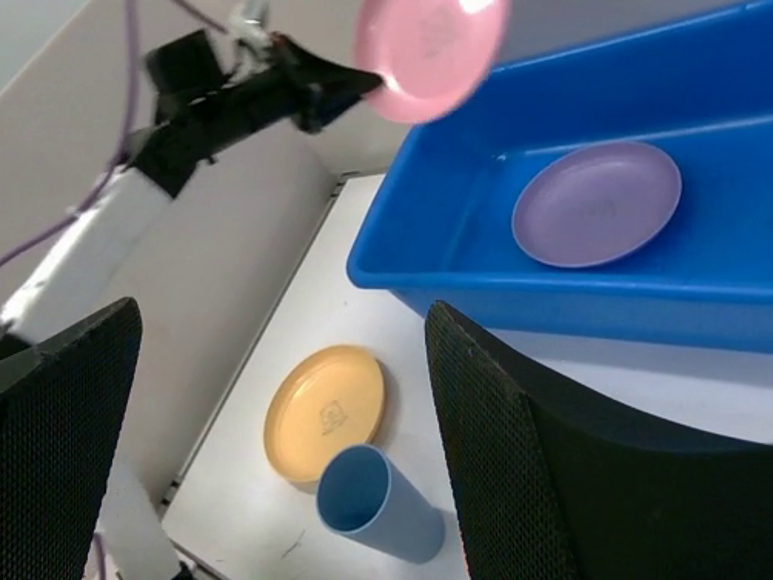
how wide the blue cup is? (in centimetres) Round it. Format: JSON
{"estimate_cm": 7}
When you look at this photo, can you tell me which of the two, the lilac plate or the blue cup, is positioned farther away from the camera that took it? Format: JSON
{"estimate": "lilac plate"}
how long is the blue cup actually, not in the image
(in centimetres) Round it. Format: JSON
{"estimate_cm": 14}
